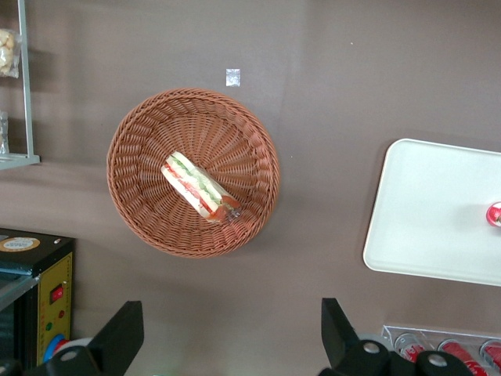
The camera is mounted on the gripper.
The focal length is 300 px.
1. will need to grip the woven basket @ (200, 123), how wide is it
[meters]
0.291 m.
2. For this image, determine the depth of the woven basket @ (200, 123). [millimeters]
541 mm.
